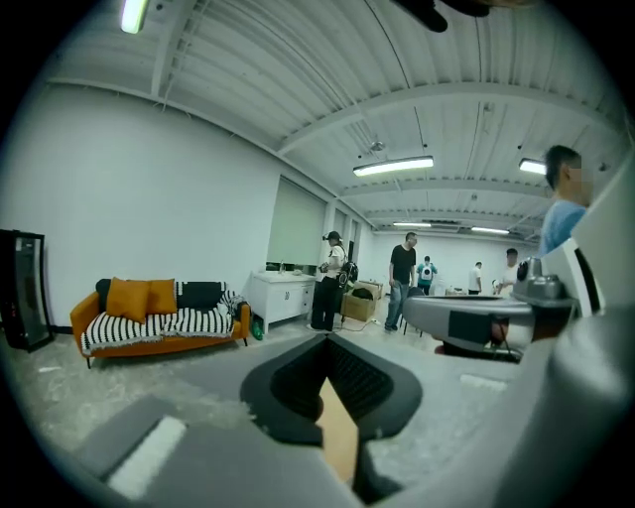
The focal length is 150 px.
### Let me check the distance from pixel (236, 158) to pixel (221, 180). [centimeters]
33.8

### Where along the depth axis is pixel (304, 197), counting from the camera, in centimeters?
229.9

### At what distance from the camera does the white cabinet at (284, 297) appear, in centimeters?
182.5

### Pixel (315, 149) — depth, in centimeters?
170.7

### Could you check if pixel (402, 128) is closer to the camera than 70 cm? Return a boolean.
False

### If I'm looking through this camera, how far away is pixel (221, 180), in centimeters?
142.7

